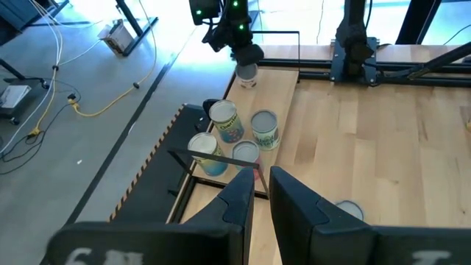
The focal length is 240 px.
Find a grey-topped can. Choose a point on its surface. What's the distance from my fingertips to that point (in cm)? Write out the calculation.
Where the fingertips would meet: pixel (259, 176), depth ≈ 11.0 cm
Grey-topped can: pixel (263, 122), depth ≈ 55.7 cm
Ahead = object depth − fingertip depth = 55.7 − 11.0 = 44.7 cm
Right of the fingertips ≈ 5.1 cm
Down from the fingertips ≈ -4.8 cm
Straight-line distance = √(ahead² + right² + down²) = √(44.7² + 5.1² + (-4.8)²) = 45.2 cm
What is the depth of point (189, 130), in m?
1.85
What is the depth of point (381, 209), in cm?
51.1
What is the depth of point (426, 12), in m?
0.92
